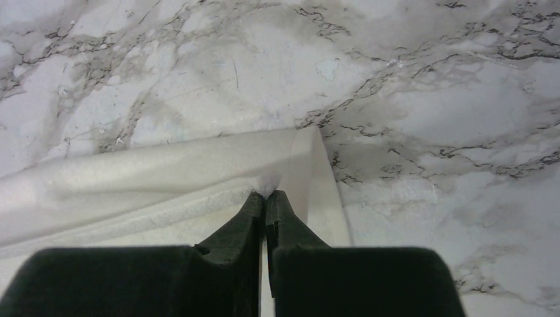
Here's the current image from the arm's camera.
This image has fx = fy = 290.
Judging from the image, how far is the spot at (259, 99) from the spot at (92, 219)? (Unit: inches) Reply in plain English.
Looks like 7.7 inches.

Checking: how far is the spot at (343, 129) from the spot at (267, 215)? (Unit: inches) Reply in plain English.
Roughly 4.6 inches in a straight line.

Can you tell if the spot at (259, 99) is more than 20 inches away from the camera?
nope

What's the z-distance of the spot at (469, 270) from the camera? (Unit: inches) Reply in plain English.
It's about 7.9 inches away.

